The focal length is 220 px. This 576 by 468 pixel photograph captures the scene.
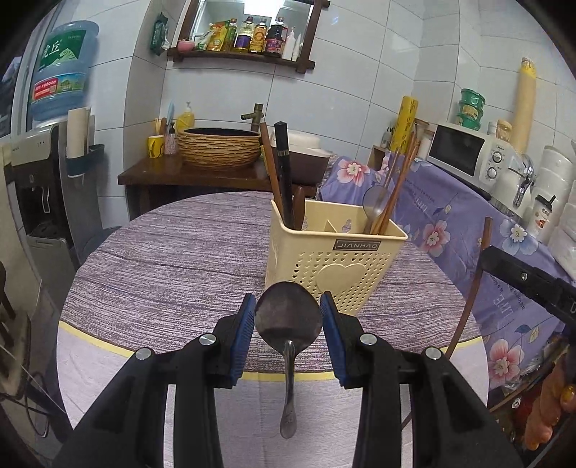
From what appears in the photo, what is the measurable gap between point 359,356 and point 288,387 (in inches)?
1.83

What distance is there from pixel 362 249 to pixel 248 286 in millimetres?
188

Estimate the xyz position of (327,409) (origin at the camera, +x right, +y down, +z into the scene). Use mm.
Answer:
(42, 181, 185)

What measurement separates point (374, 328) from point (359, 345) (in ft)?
0.85

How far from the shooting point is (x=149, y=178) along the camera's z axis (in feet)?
2.20

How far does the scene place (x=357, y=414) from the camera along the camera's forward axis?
0.592 ft

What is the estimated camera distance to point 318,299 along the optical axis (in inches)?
9.62

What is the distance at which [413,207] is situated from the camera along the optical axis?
90.3cm

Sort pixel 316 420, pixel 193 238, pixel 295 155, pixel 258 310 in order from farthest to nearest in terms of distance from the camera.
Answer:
1. pixel 295 155
2. pixel 193 238
3. pixel 316 420
4. pixel 258 310

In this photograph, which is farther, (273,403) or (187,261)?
(187,261)

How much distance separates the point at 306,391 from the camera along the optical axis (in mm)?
202

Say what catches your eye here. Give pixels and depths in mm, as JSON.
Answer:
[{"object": "round table", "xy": [162, 259], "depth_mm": 328}, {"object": "steel spoon", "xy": [288, 317], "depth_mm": 106}, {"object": "white microwave", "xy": [464, 151], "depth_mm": 690}, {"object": "cream perforated utensil caddy", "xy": [335, 270], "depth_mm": 216}]

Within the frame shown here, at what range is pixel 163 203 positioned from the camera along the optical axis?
84.3cm

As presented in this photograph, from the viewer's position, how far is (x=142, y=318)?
0.752 feet

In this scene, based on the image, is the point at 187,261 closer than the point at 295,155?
Yes

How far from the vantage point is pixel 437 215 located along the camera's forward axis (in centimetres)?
75.4

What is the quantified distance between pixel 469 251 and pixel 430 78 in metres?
1.09

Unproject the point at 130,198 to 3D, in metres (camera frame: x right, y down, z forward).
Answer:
(-0.677, -0.187, 0.759)
